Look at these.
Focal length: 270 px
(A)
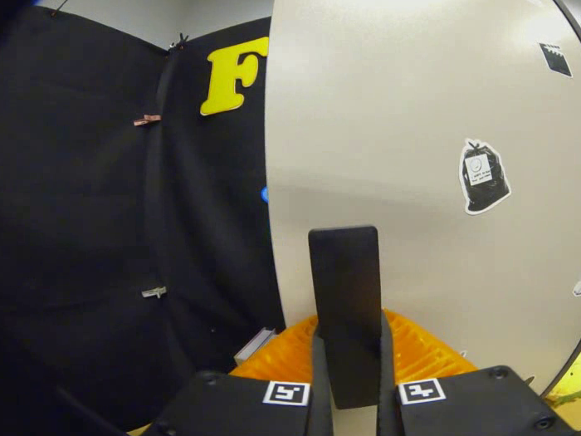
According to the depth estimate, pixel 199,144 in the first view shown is 820 millimeters from the camera.
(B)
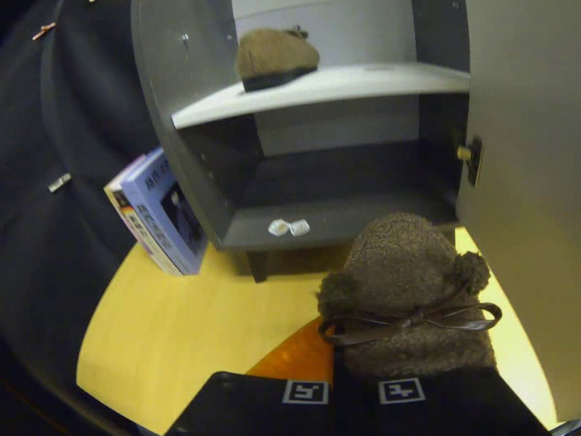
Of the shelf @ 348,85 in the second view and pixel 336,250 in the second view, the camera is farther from pixel 336,250 in the second view.
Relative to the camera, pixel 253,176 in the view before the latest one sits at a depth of 769 millimeters.
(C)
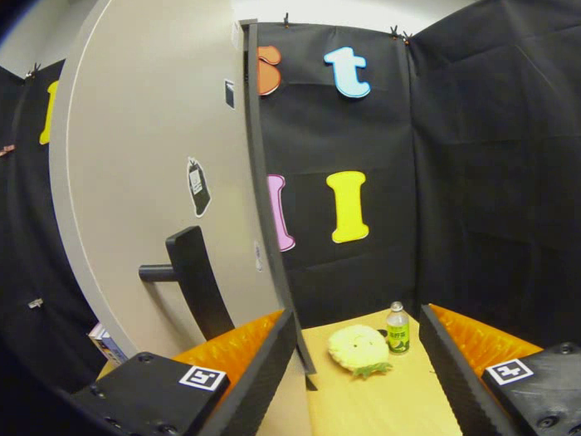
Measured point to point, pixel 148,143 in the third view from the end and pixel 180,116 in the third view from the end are 154 millimeters apart.
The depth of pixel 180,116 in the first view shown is 835 millimeters.
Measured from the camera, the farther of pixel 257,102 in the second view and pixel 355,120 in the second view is pixel 355,120 in the second view.
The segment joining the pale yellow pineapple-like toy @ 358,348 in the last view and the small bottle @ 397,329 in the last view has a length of 118 millimeters.
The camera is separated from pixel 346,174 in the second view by 447 millimeters.
